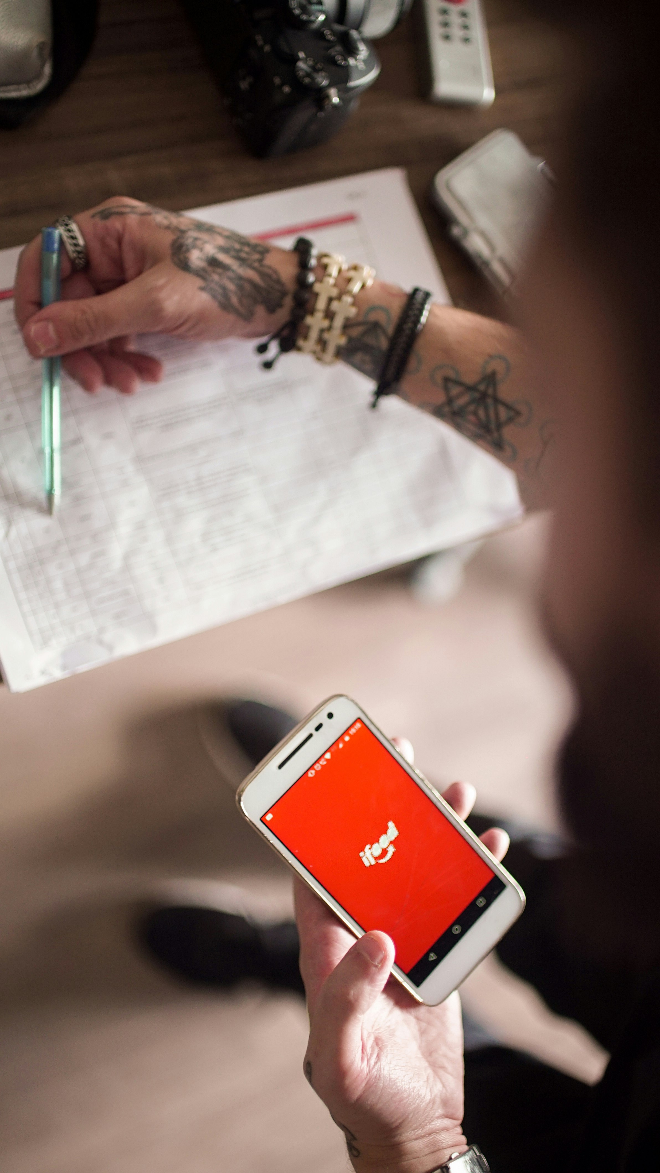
<question>how wide is the white smartphone, more than 6 cm?</question>
<answer>yes</answer>
<question>What is the maximum extent of the white smartphone, in centimeters? Just the number.</question>
<answer>13.8</answer>
<question>The blue ballpoint pen: how wide, in centimeters? Just the number.</question>
<answer>0.9</answer>
<question>So how long's the blue ballpoint pen, in centimeters? Just the number.</question>
<answer>13.3</answer>
<question>distance camera the white smartphone
(in centimeters) Just the number.</question>
<answer>38.1</answer>
